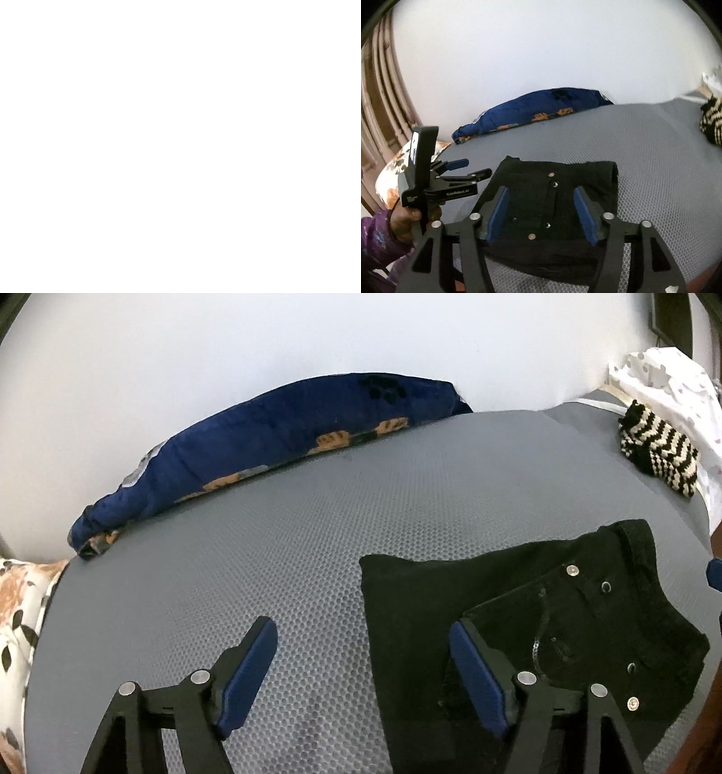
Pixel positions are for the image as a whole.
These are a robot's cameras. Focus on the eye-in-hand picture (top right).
Q1. Let me know the depth of the spot at pixel column 636, row 116. Use centimetres. A rough figure will do.
A1. About 37 centimeters.

Q2. For this image, determine the depth of the spot at pixel column 503, row 127. Use centimetres. A rough figure will do.
A2. 61 centimeters.

Q3. Which is closest to the camera between the spot at pixel column 470, row 223 and the spot at pixel column 532, row 270?
A3. The spot at pixel column 470, row 223 is the nearer one.

